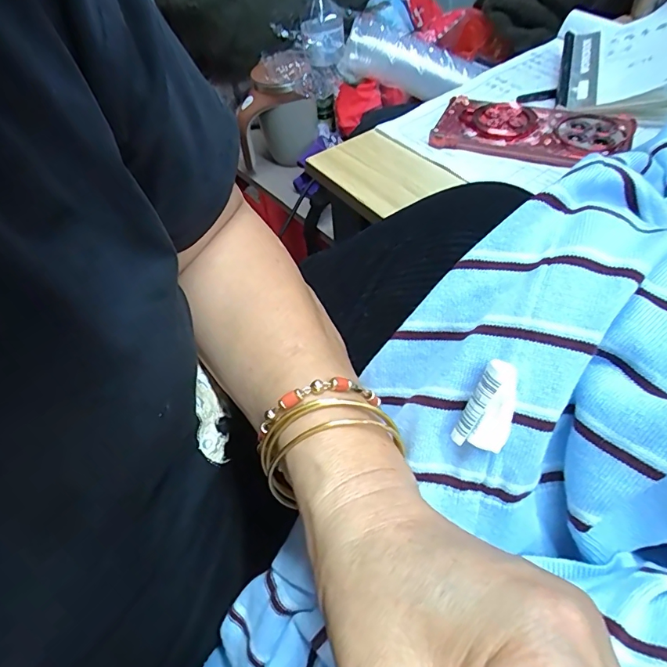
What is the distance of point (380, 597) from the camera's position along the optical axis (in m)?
0.132

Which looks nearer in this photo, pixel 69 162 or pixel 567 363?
pixel 69 162

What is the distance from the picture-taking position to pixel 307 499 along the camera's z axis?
6.75 inches

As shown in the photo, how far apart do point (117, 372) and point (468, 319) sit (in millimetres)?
146

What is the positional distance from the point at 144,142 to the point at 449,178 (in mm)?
287

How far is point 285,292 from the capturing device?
0.251 meters

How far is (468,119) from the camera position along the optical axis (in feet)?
1.410

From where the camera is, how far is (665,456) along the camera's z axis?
0.556ft

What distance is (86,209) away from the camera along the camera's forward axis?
16.7cm

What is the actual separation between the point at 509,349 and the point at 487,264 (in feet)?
0.133

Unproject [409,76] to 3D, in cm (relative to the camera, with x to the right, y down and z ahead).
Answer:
(10.9, -37.0, 66.2)

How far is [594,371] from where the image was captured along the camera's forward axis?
198 mm

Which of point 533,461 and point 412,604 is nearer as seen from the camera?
point 412,604

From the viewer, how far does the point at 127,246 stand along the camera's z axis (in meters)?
0.184

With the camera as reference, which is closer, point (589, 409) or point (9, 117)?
point (9, 117)

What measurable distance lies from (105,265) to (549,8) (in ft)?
2.658

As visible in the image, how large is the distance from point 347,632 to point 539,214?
0.177 m

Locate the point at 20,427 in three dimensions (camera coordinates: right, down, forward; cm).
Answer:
(-10.1, 3.1, 14.9)

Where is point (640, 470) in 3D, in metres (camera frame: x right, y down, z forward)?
(0.117, 0.052, 0.175)

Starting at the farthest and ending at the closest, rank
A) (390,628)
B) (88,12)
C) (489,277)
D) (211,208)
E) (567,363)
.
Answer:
(211,208) → (489,277) → (567,363) → (88,12) → (390,628)

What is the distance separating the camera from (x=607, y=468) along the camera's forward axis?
181mm

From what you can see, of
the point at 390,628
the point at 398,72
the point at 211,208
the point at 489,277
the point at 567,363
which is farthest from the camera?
the point at 398,72

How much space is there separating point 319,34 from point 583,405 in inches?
28.59
